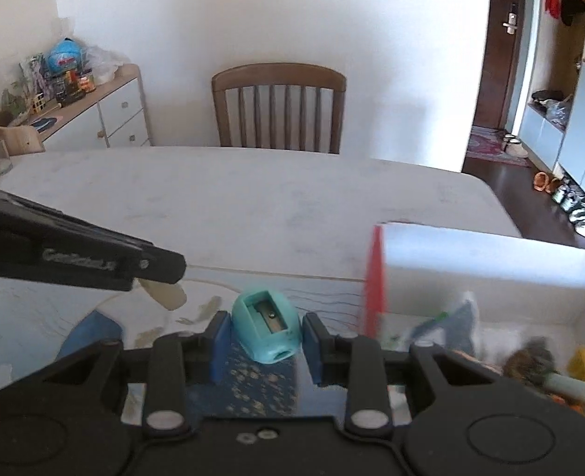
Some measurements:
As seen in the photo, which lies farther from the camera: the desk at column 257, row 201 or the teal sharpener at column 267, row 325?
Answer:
desk
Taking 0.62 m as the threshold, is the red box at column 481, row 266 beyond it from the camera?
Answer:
No
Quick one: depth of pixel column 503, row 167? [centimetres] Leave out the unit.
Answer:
222.6
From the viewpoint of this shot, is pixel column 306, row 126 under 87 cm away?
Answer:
No
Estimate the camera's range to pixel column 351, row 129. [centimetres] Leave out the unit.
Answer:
124.7
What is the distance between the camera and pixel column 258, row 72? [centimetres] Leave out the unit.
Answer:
104.7
